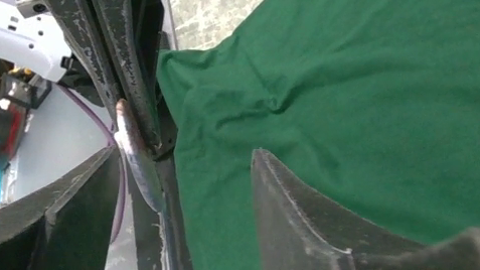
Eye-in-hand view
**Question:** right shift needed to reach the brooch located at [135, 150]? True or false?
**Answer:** false

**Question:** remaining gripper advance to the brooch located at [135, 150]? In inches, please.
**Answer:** approximately 0.2 in

